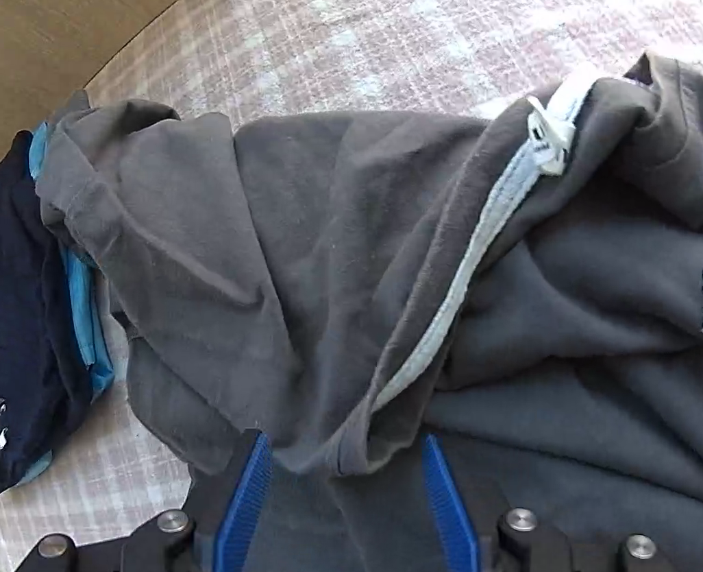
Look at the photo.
Tell me the distance from the viewpoint to the sweatshirt at x=583, y=455. Round it. -> 5 inches
What's the depth of the surface at x=640, y=509 in this frame? Round it. -> 4 inches
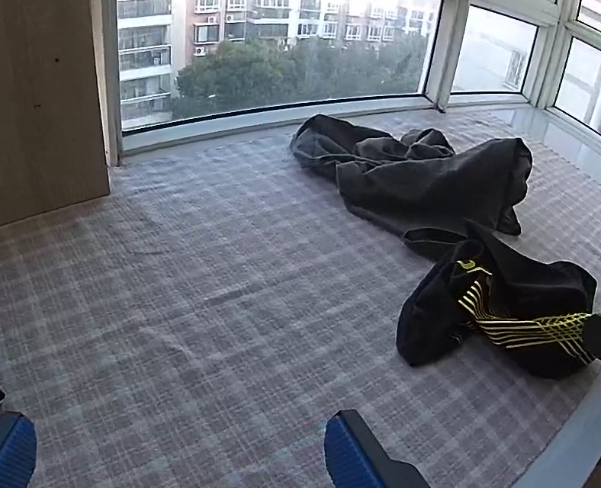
Tell me the distance from the viewpoint to the grey garment at x=424, y=178. Round it. -> 28 inches
What's the depth of the checked cloth at x=189, y=320 in this frame? Round it. -> 19 inches
